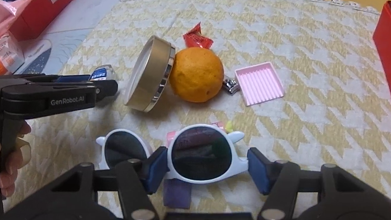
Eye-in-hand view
width across the orange at (196,74)	1.9 inches.
camera proximity the orange at (196,74) vs the pink tray at (259,83)	The orange.
camera range to the red wrapper at (197,40)	10.3 inches.
